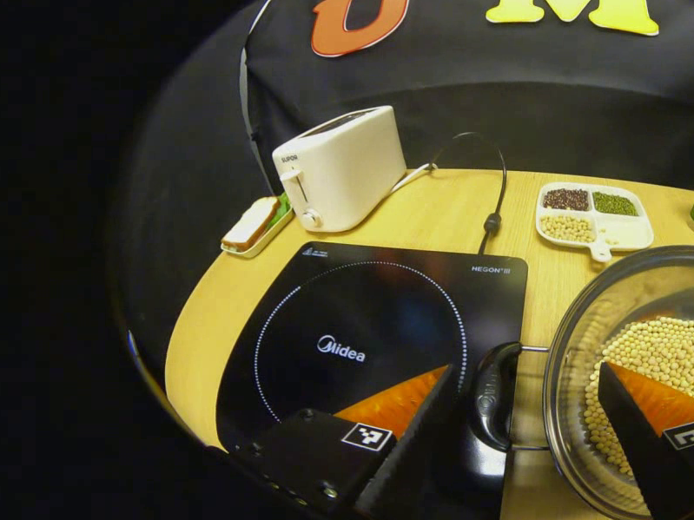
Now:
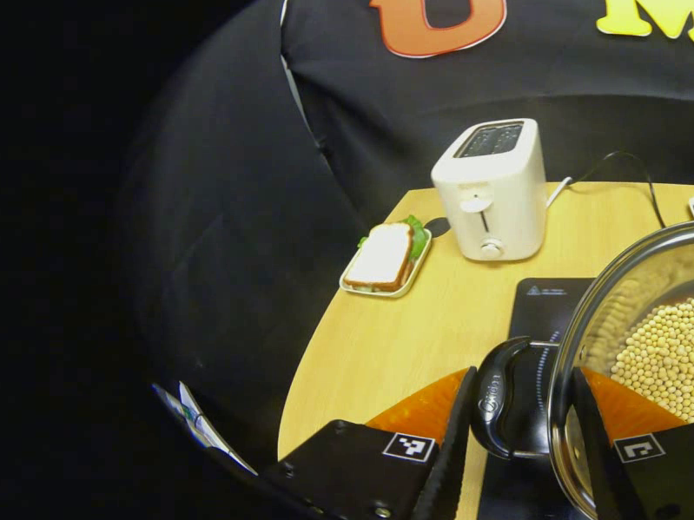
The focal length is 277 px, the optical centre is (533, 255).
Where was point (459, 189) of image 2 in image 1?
[282, 162]
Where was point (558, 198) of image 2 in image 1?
[411, 182]
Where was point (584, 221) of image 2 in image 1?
[417, 203]
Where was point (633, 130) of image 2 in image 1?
[512, 118]
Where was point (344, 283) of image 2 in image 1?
[223, 244]
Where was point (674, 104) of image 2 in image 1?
[561, 89]
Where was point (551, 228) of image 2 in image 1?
[387, 208]
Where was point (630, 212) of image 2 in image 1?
[474, 196]
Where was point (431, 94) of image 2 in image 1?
[337, 87]
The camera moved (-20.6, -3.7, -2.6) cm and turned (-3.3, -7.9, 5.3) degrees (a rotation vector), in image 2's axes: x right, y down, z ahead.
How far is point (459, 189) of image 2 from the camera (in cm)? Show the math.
Same point in image 1: (282, 162)
Lens distortion: too large to triangulate
Depth ≈ 28.1 cm
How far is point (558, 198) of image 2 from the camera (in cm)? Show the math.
Same point in image 1: (411, 182)
Lens distortion: too large to triangulate
Depth ≈ 48.0 cm
